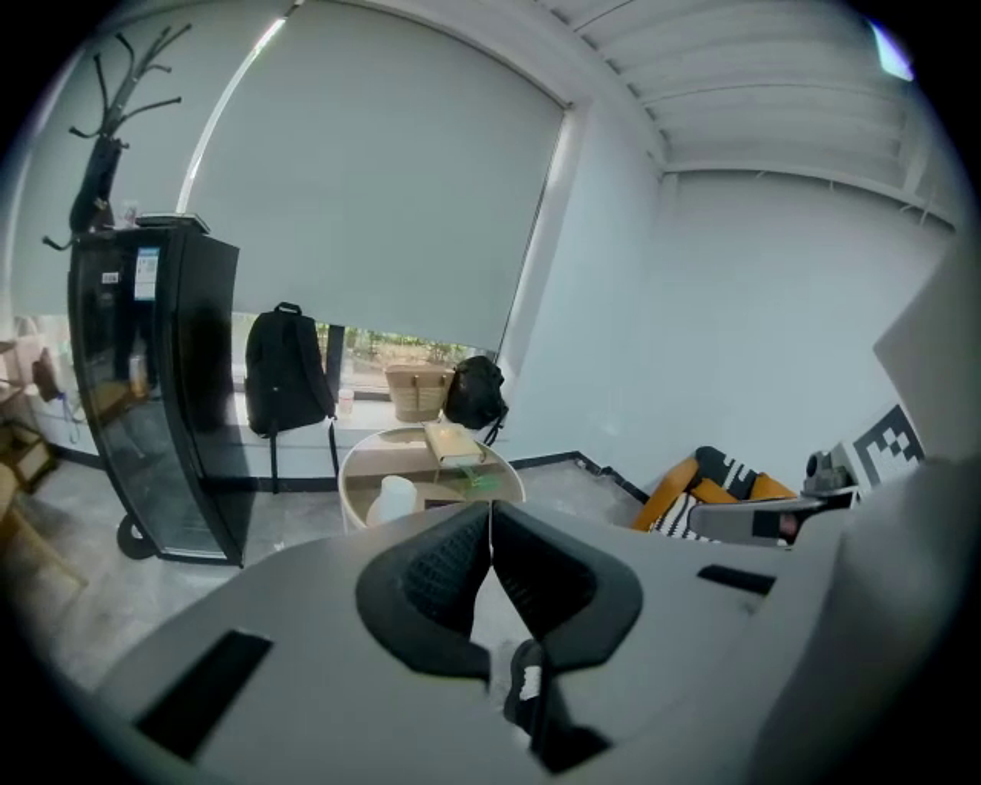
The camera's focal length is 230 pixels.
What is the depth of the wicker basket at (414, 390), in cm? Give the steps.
Actual span ≈ 29.5 cm
Edge pixels: (390, 393), (446, 393)
Apparent span = 446 - 390 = 56 px
Depth = focal length × actual span / apparent span = 230 × 29.5 / 56 = 121.2 cm
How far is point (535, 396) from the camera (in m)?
1.527
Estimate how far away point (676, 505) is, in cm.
106.1
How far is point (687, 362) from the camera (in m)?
1.493
